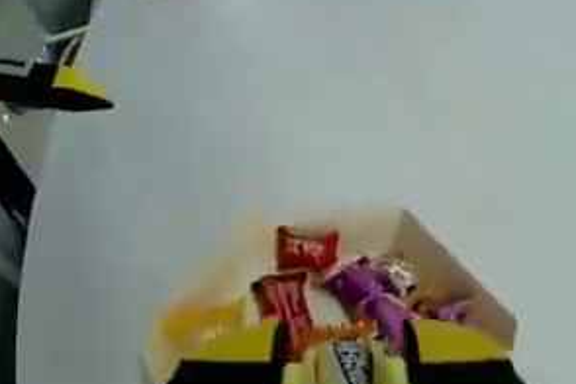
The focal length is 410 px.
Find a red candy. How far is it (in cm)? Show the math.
Location: (310, 249)
Endpoints: (277, 247), (337, 247)
Apparent size = 337 − 277 = 60 px
Actual size ≈ 4.1 cm
Depth = focal length × actual size ÷ apparent size = 410 × 4.1 ÷ 60 = 28.0 cm
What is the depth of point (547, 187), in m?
0.342
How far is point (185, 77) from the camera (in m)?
0.463
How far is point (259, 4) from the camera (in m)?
0.630
